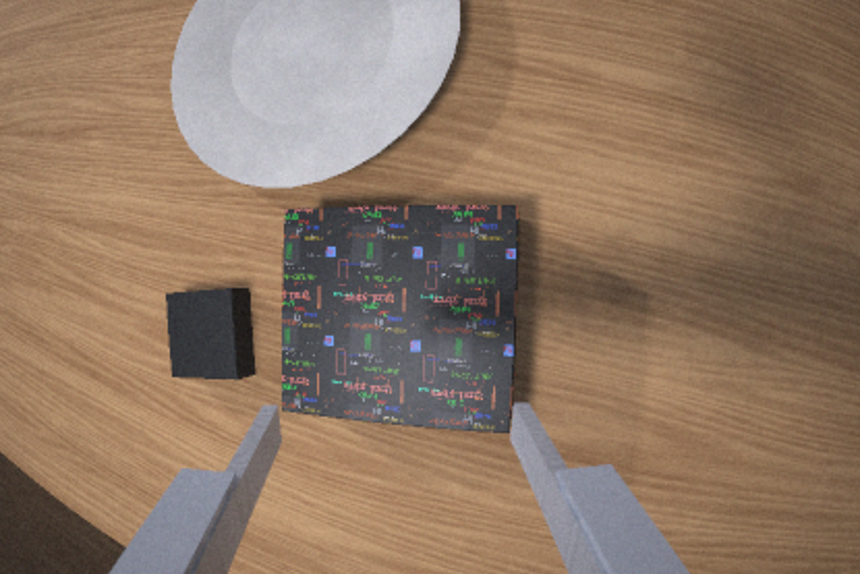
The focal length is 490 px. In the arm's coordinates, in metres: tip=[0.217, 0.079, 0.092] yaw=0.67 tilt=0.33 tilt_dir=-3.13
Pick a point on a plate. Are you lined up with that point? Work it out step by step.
Plate: pixel (313, 48)
Where the gripper would land: (450, 368)
Gap right in the image ≈ -0.109 m
Gap up in the image ≈ 0.234 m
Image right, in the arm's axes = (cos(yaw), sin(yaw)) = (cos(0.67), sin(0.67)) = (0.784, 0.621)
Image up, in the arm's axes = (-sin(yaw), cos(yaw)) = (-0.621, 0.784)
Move = gap right * image right + gap up * image up = -0.109 * (0.784, 0.621) + 0.234 * (-0.621, 0.784) = (-0.231, 0.116) m
New position = tip + move = (0.217, 0.079) + (-0.231, 0.116) = (-0.014, 0.195) m
Length of the move = sqrt((-0.231)^2 + 0.116^2) = 0.258 m
Lined up (within 0.02 m)? 0.258 >= 0.02, so no
